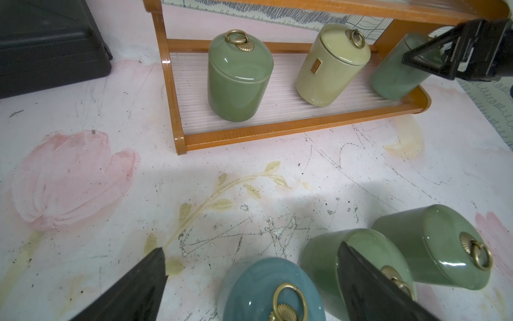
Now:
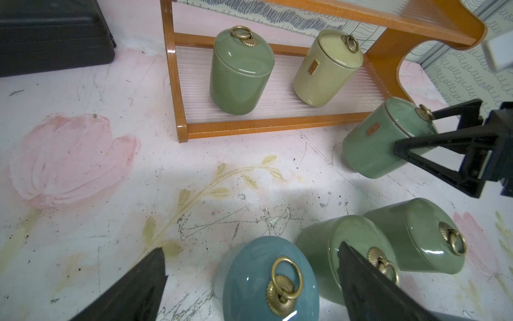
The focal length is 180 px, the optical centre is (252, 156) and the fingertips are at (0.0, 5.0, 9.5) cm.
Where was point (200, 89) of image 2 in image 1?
[198, 96]
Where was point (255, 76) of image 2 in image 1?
[253, 83]
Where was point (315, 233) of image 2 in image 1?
[322, 246]
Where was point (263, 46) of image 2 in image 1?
[261, 49]
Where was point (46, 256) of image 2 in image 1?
[49, 279]
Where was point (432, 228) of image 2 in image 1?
[452, 239]
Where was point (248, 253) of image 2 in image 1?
[251, 275]
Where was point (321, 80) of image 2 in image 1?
[325, 79]
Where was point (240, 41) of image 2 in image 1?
[236, 46]
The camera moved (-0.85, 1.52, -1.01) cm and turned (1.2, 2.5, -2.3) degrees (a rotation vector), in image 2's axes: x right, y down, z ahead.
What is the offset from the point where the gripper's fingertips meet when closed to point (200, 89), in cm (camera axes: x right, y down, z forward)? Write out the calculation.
Match in image 1: (198, 96)
Lens distortion: small
Without the rotation = (198, 96) rotated by (-1.2, -2.5, 2.3) degrees = (192, 97)
Shift in x = 192 - 200 = -8 px, too small to triangulate
Depth ~ 28.1 cm
Right of the camera ~ -8.2 cm
Down from the camera ~ -9.7 cm
From the fingertips = (right, down, depth) - fingertips = (-8.2, -9.7, 28.1) - (0.0, 5.0, 9.5) = (-8.2, -14.7, 18.6) cm
If I closed now, would that point be between the fingertips? no
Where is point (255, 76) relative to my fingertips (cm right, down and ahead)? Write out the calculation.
Match in image 1: (253, 83)
Lens distortion: small, but non-square pixels can throw off triangulation
Depth ~ 20.7 cm
Right of the camera ~ 0.3 cm
Down from the camera ~ -8.5 cm
From the fingertips = (right, down, depth) - fingertips = (0.3, -8.5, 20.7) - (0.0, 5.0, 9.5) = (0.3, -13.5, 11.2) cm
If I closed now, would that point be between the fingertips? no
